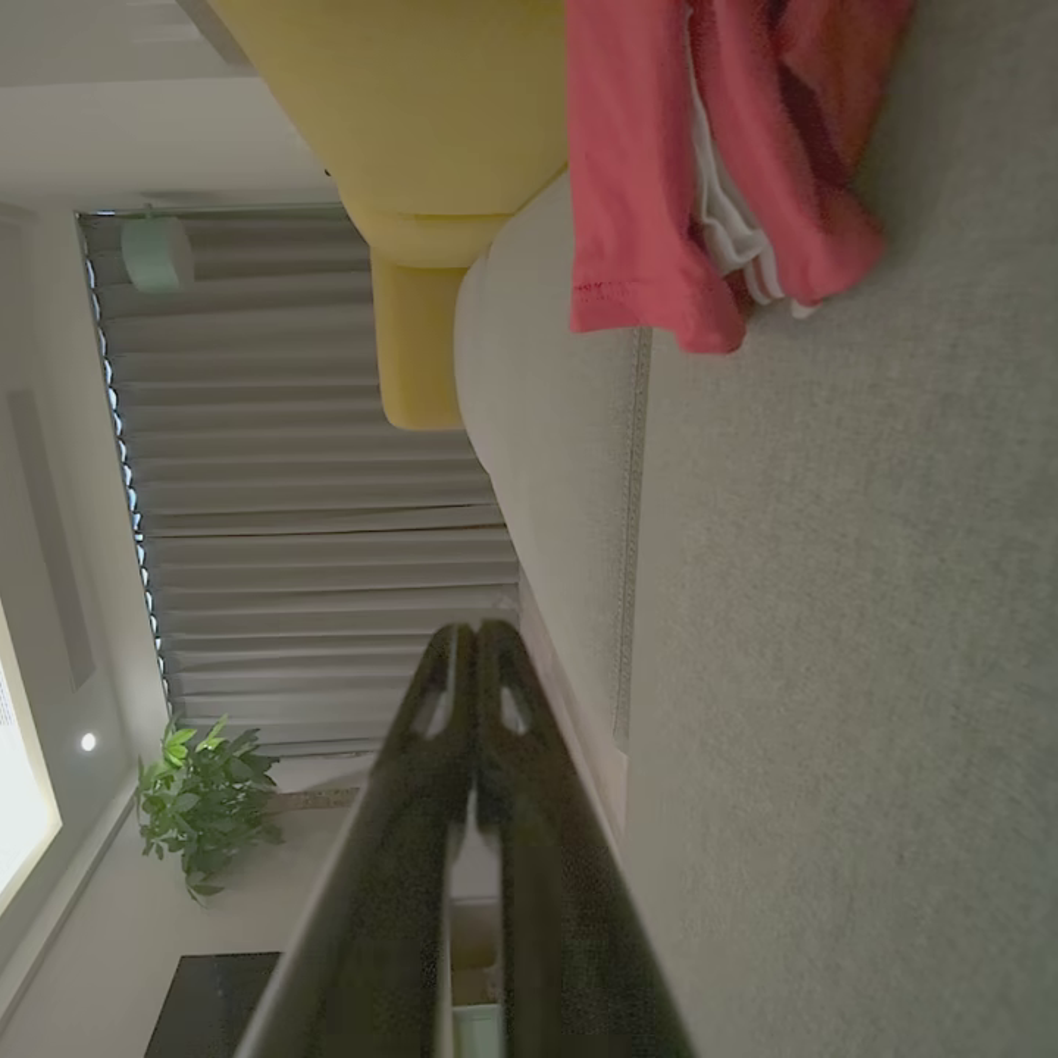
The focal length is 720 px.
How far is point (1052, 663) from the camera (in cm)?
12.7
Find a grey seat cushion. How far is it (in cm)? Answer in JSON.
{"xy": [548, 379], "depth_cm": 68.4}
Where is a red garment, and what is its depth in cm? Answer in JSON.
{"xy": [791, 71], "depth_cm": 15.1}
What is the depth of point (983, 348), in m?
0.139
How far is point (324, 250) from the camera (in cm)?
336.6
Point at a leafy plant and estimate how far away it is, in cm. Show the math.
Location: (203, 791)
Endpoints: (142, 820), (268, 799)
Size in the image = √((268 - 142)² + (820 - 799)²) = 128 px
True size ≈ 58.1 cm
Depth = focal length · true size / size in the image = 720 · 58.1 / 128 = 326.8 cm
